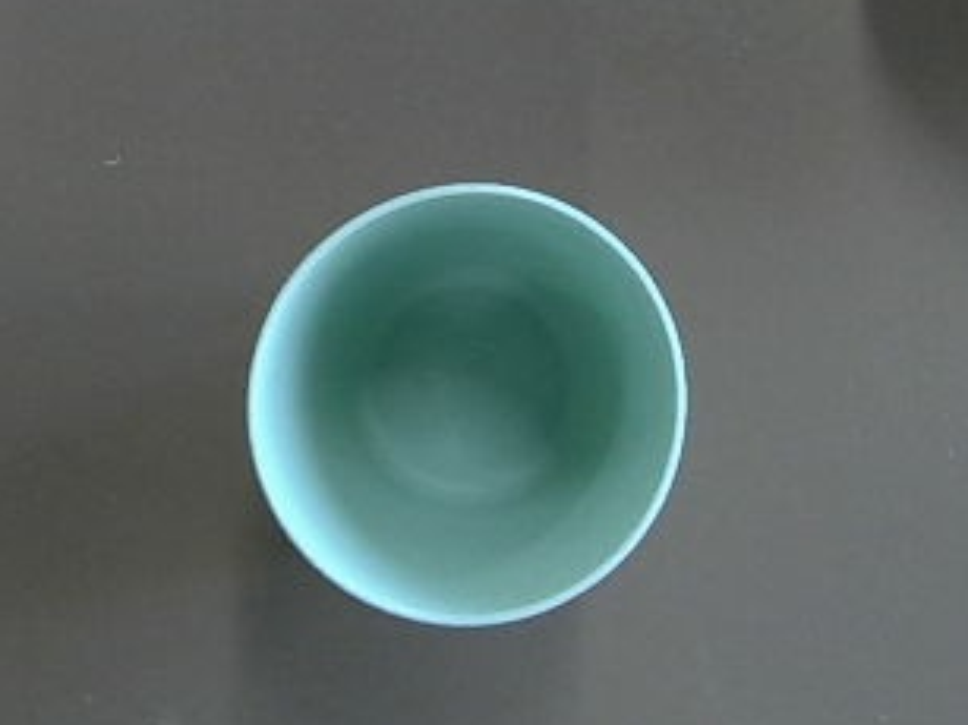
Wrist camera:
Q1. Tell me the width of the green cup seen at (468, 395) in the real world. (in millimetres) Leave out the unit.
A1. 76

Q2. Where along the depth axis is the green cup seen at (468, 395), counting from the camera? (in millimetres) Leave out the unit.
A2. 334

